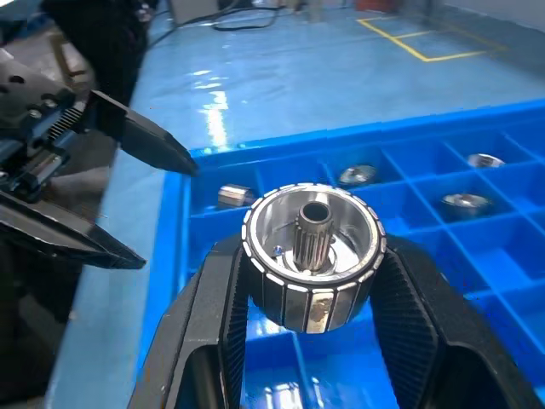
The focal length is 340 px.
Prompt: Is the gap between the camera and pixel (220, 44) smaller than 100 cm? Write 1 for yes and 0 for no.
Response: 1

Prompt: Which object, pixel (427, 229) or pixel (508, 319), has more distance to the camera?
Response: pixel (427, 229)

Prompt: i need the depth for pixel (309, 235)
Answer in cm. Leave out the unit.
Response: 8.0

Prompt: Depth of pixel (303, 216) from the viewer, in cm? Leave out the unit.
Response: 8.0

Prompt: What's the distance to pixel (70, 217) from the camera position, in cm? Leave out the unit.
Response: 13.9

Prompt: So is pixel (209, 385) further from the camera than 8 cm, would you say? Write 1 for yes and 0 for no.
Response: 0

